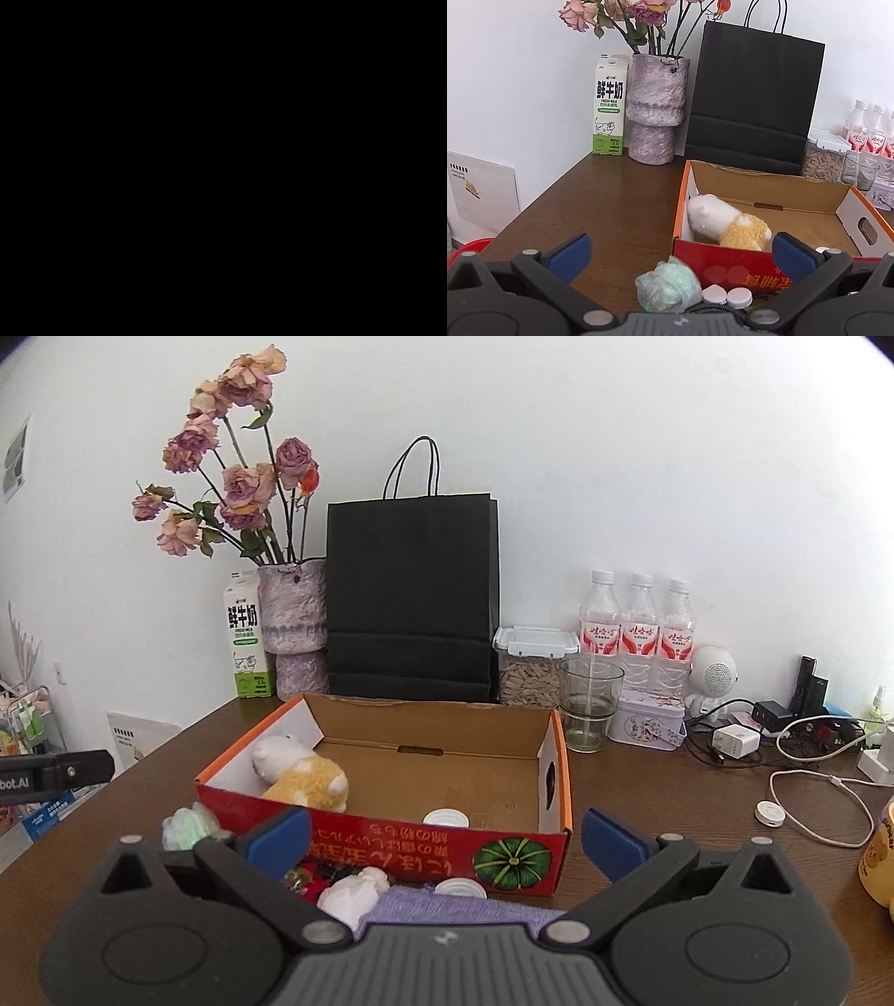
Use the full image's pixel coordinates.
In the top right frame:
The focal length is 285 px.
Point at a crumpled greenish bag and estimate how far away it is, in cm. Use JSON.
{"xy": [667, 285], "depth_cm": 25.8}
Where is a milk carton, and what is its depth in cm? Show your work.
Pixel: (609, 107)
Edges: (606, 154), (612, 55)
Size in the image = sqrt((612 - 606)^2 + (154 - 55)^2) = 99 px
True size ≈ 23.3 cm
Depth = focal length * true size / size in the image = 285 * 23.3 / 99 = 67.1 cm
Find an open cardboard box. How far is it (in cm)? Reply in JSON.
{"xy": [856, 203], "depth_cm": 45.8}
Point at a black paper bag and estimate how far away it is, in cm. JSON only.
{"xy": [755, 100], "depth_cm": 56.3}
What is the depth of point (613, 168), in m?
0.61
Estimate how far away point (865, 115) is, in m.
0.61
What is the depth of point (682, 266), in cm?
27.6
